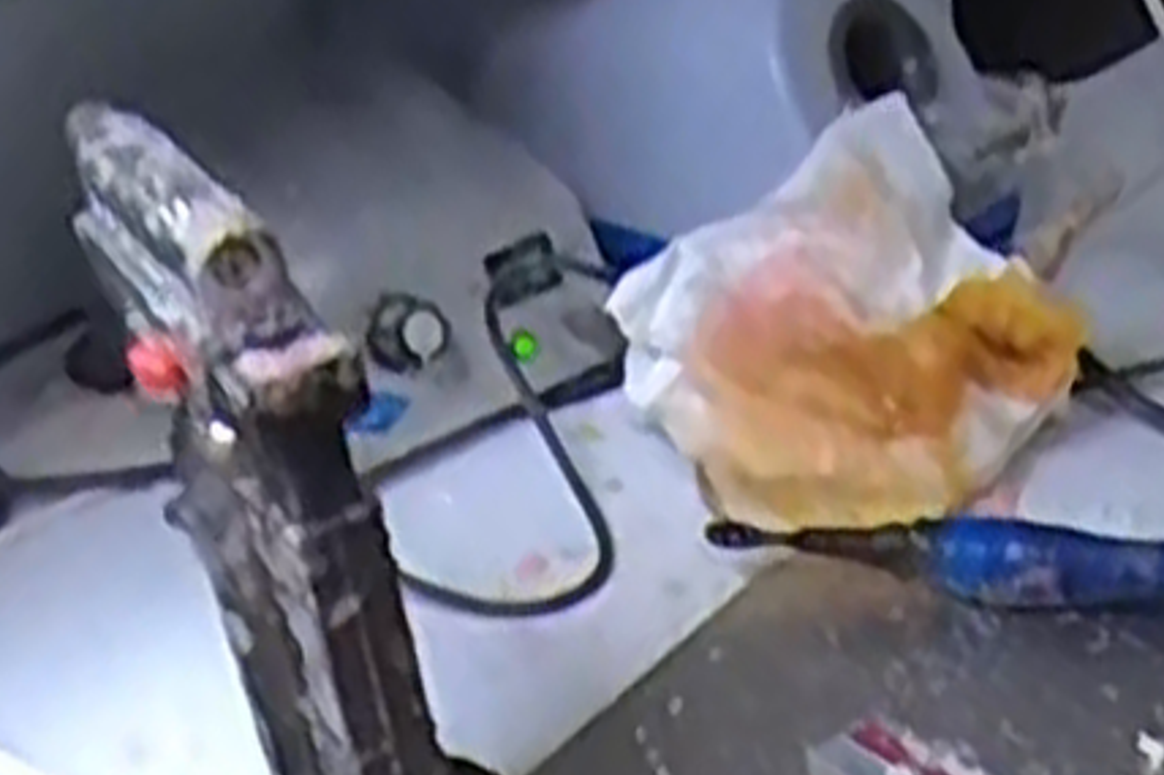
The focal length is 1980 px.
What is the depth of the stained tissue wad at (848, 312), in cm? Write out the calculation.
Endpoints: (709, 502), (1026, 264)
Actual size ~ 9.9 cm
Size in pixels = sqrt((1026 - 709)**2 + (502 - 264)**2) = 396 px
Depth = focal length * actual size / size in pixels = 1980 * 9.9 / 396 = 49.5 cm
